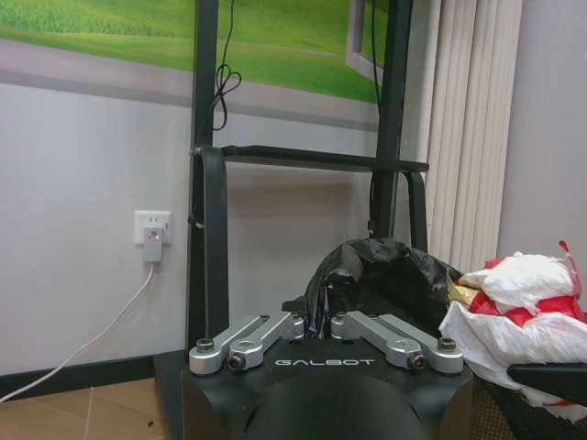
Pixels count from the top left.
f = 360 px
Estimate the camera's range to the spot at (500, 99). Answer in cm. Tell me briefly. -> I'd estimate 111.5 cm.
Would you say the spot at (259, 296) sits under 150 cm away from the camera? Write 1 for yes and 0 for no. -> 1
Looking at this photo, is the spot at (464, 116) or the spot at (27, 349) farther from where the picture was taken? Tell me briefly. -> Looks like the spot at (464, 116).
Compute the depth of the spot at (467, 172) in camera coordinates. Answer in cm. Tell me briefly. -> Roughly 109.8 cm from the viewpoint.
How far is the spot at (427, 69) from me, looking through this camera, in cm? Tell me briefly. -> Somewhere near 100.0 cm.
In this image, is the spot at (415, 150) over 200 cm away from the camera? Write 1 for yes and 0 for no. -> 0
